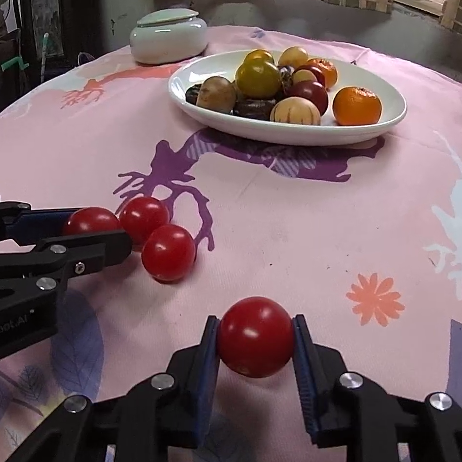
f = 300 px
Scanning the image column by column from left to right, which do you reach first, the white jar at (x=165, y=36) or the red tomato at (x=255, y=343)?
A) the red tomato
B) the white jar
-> B)
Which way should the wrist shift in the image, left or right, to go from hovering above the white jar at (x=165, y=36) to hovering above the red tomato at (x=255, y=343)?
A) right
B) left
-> A)
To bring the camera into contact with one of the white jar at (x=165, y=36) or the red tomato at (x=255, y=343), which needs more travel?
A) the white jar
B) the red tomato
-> A)
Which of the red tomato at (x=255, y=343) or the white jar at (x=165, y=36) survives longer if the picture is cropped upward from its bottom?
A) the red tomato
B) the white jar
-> B)
